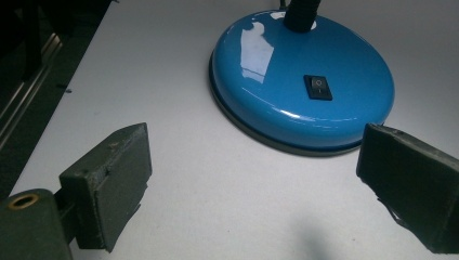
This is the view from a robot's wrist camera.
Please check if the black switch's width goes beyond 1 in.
nope
